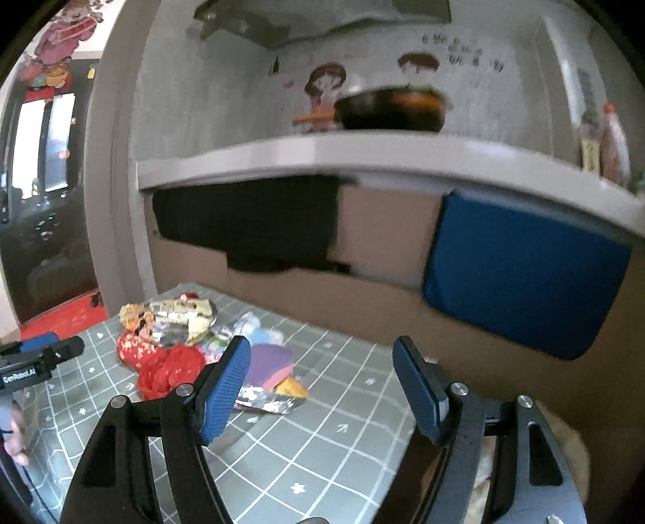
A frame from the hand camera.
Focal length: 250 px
Could you work out the distance between point column 167, row 135 and the wok at column 391, row 109? (Unit: cm)

83.1

Camera distance of the blue cloth at column 520, row 274? (Unit: cm)

27.2

Depth of the wok at column 391, row 109 from the viewer? (Unit: cm)

46.0

What's nearer the camera in this picture, point column 413, row 210 or point column 209, row 454?

point column 209, row 454

The cardboard-faced counter at column 383, row 242 — depth? (Unit: cm)

37.5

How much farther off is point column 167, row 135 than point column 236, row 247? (Unit: cm)

21.0

So how far away from us is point column 339, row 134 in this picture? (Unit: cm)

32.9

How far is point column 163, row 373 from where the picture was taken? (Unit: cm)

23.2

